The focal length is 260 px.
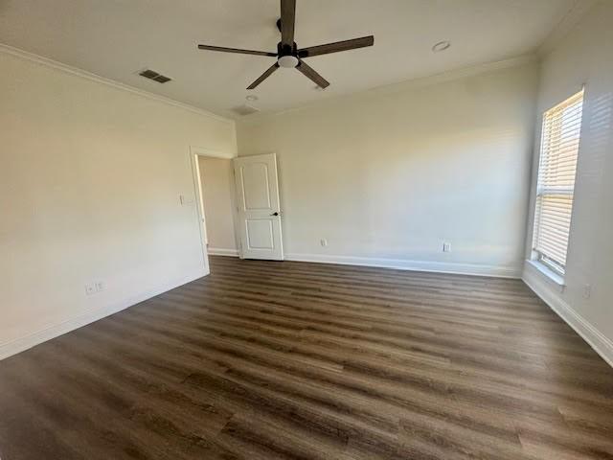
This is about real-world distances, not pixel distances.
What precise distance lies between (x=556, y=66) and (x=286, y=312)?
387 cm

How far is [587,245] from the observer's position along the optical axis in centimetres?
212

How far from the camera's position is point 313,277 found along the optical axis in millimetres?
3979

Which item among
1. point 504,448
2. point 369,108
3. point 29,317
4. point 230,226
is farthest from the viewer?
point 230,226

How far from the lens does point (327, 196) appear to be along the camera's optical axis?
14.8 ft

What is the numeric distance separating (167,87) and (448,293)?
14.4 ft

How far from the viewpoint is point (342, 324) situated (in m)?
2.53

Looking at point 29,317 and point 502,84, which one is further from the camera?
point 502,84

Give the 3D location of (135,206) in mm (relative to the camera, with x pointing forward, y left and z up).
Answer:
(3324, 2218, 304)

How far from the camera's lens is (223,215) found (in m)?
5.68

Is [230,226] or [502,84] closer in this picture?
[502,84]

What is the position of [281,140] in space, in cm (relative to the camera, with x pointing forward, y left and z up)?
(470, 47, 164)

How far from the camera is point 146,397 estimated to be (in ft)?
5.68

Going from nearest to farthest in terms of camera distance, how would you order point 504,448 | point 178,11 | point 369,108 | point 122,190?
point 504,448 → point 178,11 → point 122,190 → point 369,108

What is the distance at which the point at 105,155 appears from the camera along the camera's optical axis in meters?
3.01

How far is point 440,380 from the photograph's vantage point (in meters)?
1.73

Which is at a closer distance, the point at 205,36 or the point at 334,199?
the point at 205,36

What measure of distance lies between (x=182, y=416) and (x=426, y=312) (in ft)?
7.58

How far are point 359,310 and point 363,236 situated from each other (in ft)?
5.76

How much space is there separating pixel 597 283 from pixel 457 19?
97.2 inches

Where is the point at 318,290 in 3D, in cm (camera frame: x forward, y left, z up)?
(342, -16, -81)

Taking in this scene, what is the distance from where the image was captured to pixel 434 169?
12.2 feet

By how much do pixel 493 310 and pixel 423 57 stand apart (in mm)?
2866
